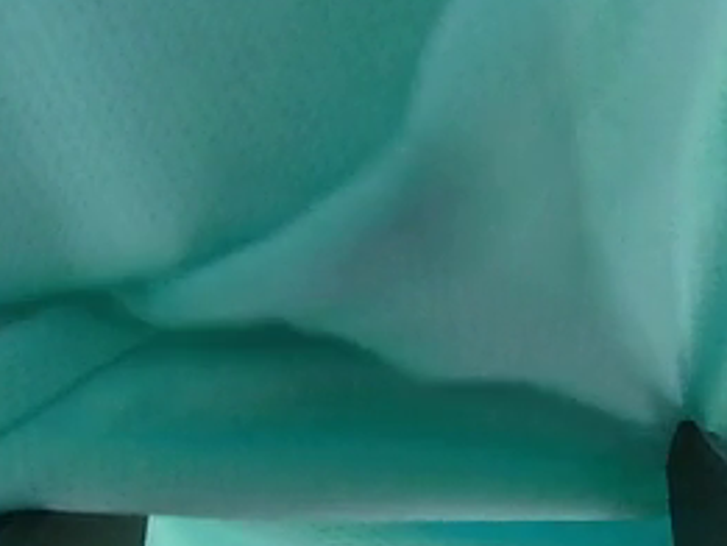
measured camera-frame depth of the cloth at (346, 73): 12.0 centimetres
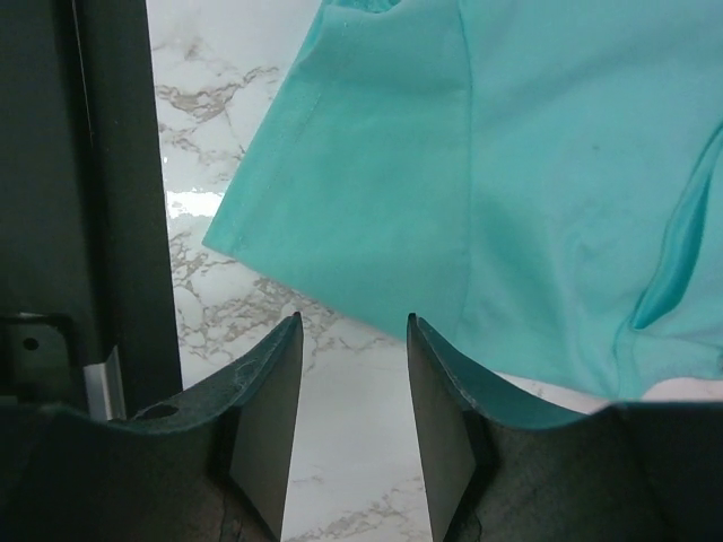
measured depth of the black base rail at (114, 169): 19.5 centimetres
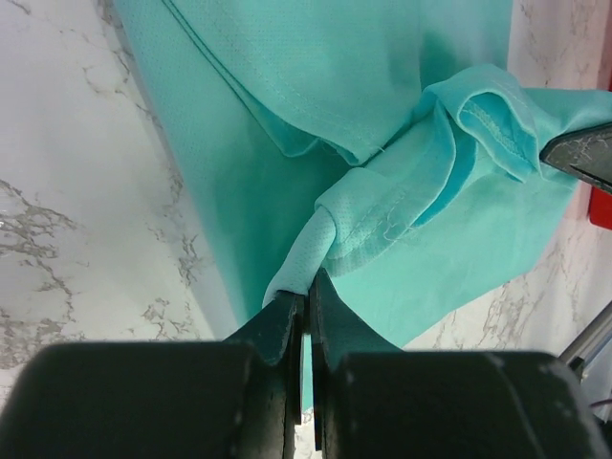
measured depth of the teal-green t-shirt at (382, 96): 19.1 centimetres
